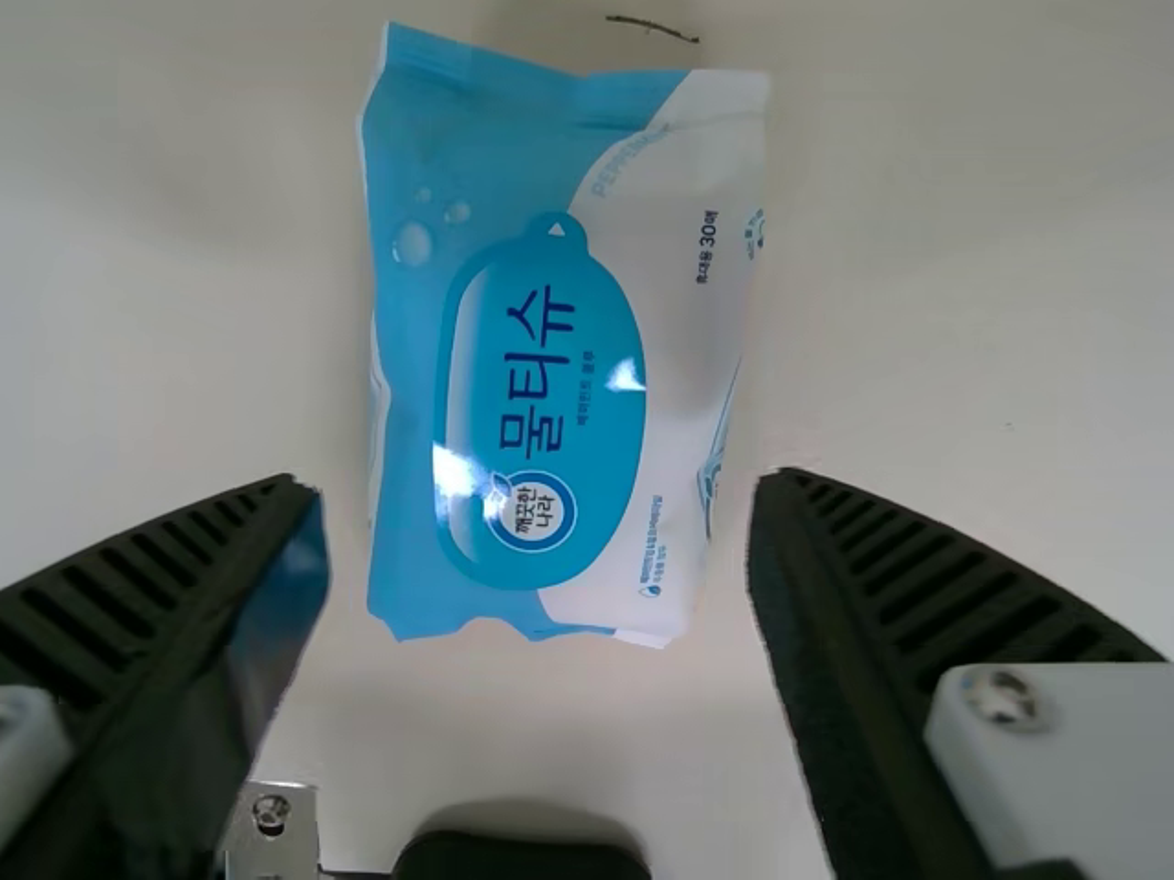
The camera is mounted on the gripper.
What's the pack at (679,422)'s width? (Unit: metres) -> 0.077 metres
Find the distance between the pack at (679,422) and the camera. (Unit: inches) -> 5.9 inches
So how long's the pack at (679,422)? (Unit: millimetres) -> 128 millimetres
